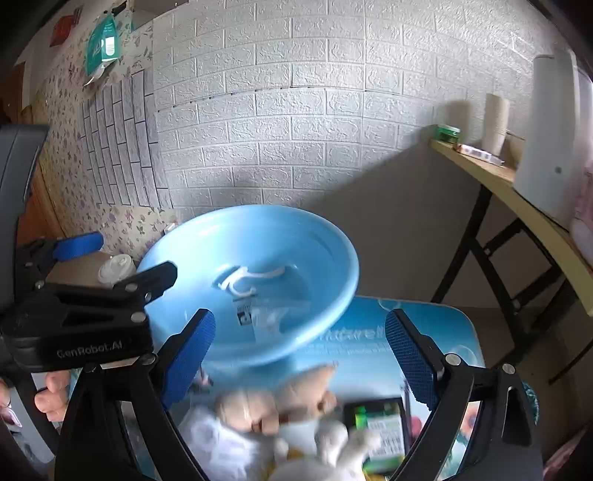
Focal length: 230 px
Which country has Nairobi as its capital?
Nairobi is the capital of Kenya.
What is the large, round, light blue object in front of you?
It is a light blue plastic basin.
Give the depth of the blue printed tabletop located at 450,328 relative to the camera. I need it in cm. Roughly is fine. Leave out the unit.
25
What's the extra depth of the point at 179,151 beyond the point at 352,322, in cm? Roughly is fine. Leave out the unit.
37
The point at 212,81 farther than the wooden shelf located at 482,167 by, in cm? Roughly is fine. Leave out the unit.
23
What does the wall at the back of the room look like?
It is white with a raised brick pattern.
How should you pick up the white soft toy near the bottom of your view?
Close your gripper gently around its body and lift it, since it is soft and squeezes easily.
